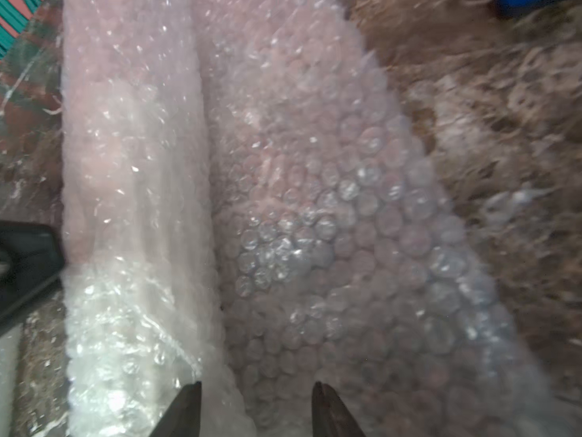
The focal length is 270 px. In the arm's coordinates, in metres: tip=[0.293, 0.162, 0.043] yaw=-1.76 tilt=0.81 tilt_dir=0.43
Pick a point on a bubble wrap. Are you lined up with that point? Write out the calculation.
Bubble wrap: at (352, 253)
Where the gripper would land if lowered vertically: (294, 370)
Gap right in the picture ≈ 0.028 m
Gap up in the picture ≈ 0.048 m
Picture right, in the arm's axes = (cos(yaw), sin(yaw)) = (cos(-1.76), sin(-1.76)) = (-0.188, -0.982)
Picture up, in the arm's axes = (-sin(yaw), cos(yaw)) = (0.982, -0.188)
Move = gap right · picture right + gap up · picture up = 0.028 · (-0.188, -0.982) + 0.048 · (0.982, -0.188) = (0.042, -0.037) m
New position = tip + move = (0.293, 0.162) + (0.042, -0.037) = (0.335, 0.125) m
Length of the move = √(0.042² + (-0.037)²) = 0.056 m
Lined up (within 0.02 m)? 0.056 ≥ 0.02, so no
